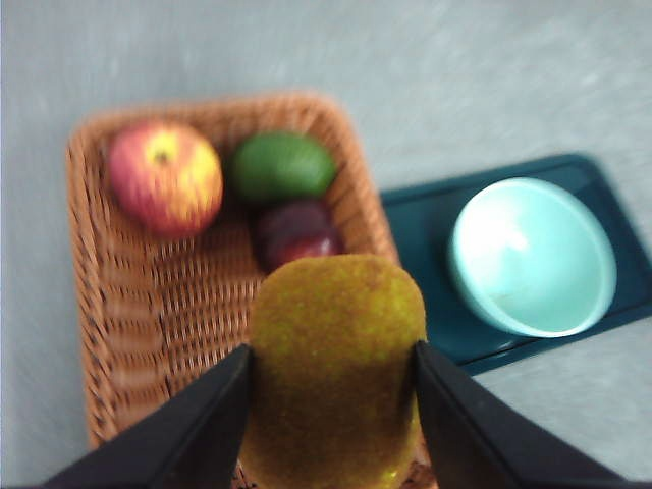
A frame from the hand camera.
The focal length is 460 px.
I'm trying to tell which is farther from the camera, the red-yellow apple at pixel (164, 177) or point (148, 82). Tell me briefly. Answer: That's point (148, 82).
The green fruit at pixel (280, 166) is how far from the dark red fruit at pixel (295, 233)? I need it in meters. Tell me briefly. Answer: Straight line: 0.053 m.
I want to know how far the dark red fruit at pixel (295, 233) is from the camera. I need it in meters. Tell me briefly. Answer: It's 0.304 m away.
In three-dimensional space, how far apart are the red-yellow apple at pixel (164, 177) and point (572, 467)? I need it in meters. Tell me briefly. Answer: 0.271 m or so.
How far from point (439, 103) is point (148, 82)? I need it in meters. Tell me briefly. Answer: Approximately 0.270 m.
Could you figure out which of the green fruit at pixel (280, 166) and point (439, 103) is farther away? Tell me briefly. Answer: Point (439, 103), I'd say.
